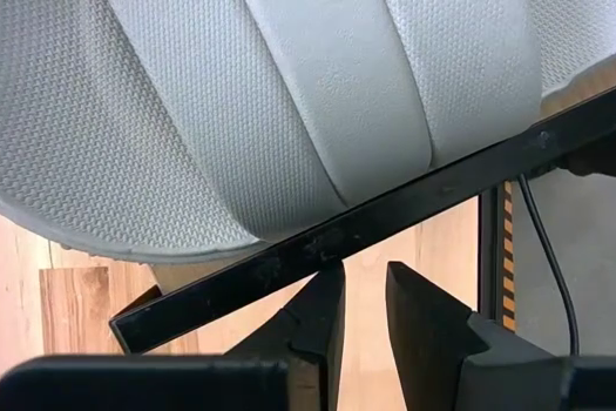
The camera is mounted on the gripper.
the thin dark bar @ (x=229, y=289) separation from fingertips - 0.041 meters
